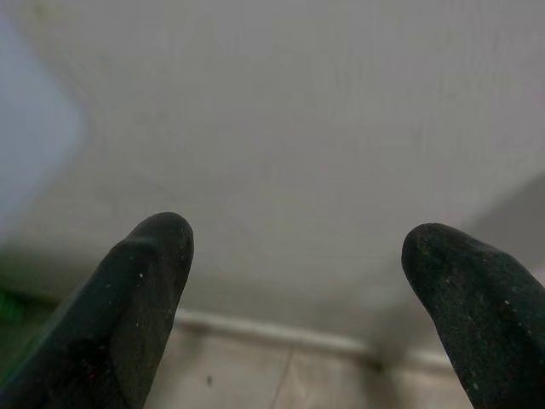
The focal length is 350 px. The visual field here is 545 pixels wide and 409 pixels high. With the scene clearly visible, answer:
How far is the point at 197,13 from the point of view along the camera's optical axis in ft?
0.767

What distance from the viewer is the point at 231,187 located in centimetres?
38.1

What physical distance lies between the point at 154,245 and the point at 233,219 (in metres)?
0.354

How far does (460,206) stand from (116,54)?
13.35 inches

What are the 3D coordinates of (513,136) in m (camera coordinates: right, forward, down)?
(0.189, 0.271, -0.053)

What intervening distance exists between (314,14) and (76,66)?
0.658ft

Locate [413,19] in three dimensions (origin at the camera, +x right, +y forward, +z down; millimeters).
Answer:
(88, 217, -116)

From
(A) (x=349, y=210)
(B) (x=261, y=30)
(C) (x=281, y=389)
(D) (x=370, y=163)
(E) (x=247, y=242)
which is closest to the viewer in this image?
(B) (x=261, y=30)

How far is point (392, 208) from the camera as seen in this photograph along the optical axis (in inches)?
14.33

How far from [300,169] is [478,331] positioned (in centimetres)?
27.9

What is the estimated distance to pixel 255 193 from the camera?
1.257 feet

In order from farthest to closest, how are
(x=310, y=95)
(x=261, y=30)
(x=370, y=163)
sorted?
(x=370, y=163) > (x=310, y=95) > (x=261, y=30)

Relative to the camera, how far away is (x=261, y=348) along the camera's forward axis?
0.766m

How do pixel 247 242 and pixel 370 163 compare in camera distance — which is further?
pixel 247 242

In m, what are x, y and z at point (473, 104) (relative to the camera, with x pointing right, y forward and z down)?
(0.148, 0.256, -0.074)

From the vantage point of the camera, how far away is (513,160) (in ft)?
0.949

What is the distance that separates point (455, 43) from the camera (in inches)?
8.82

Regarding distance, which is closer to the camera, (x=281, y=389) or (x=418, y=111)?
(x=418, y=111)

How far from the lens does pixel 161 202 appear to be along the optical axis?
0.429 meters

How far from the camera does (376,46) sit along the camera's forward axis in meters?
0.234

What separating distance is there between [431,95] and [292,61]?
0.347 ft

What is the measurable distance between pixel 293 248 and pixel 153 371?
0.390m
